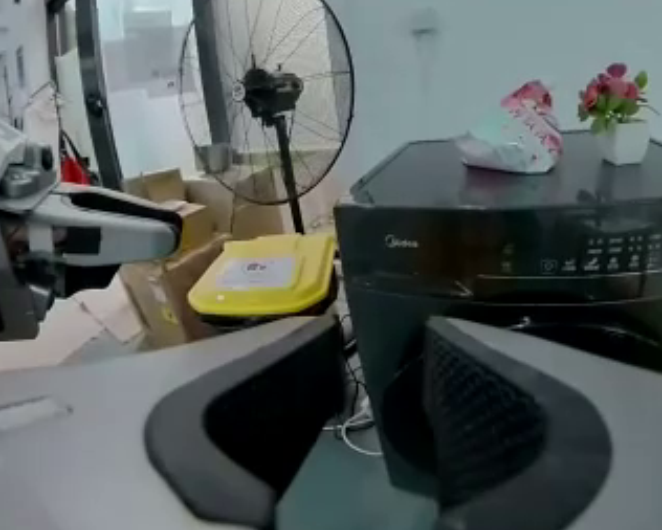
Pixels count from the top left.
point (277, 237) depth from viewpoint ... 108.7 cm.
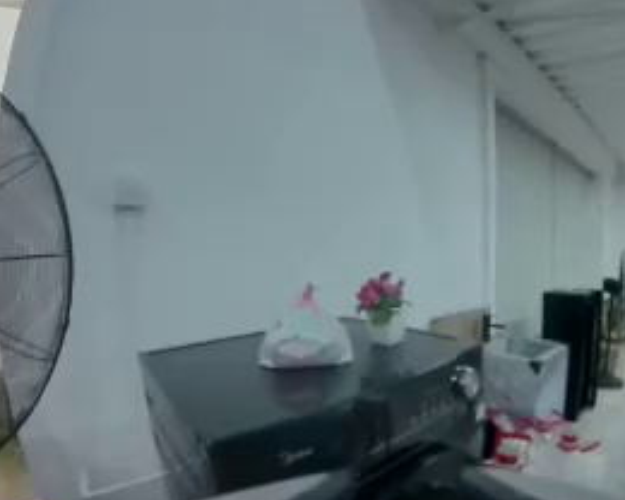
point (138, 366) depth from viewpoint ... 100.3 cm.
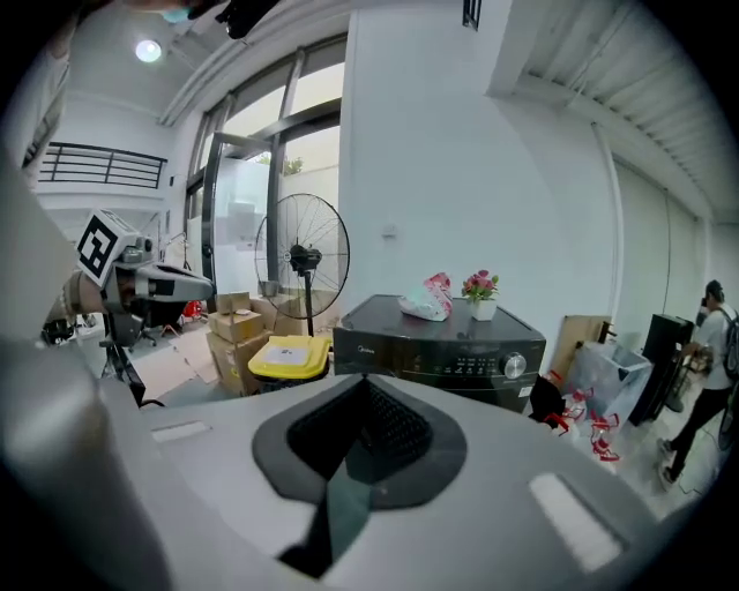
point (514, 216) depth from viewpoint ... 87.2 cm.
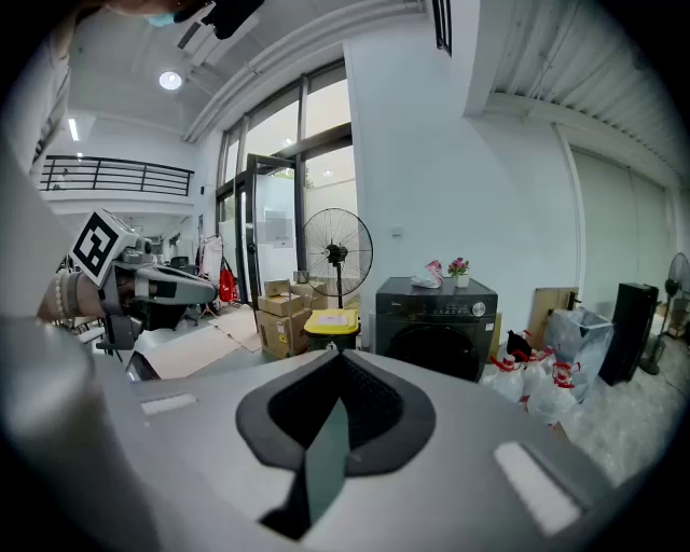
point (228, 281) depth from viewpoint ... 264.2 cm.
